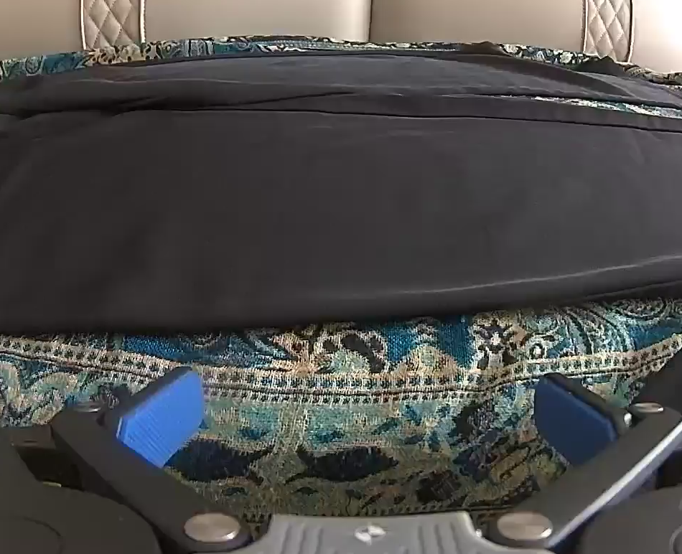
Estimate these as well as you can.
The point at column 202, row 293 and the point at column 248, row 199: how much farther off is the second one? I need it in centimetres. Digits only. 3.5
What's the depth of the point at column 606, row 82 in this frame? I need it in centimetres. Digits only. 42.8
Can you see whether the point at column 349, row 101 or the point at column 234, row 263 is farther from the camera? point at column 349, row 101
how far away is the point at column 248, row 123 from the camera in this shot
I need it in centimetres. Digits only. 29.4
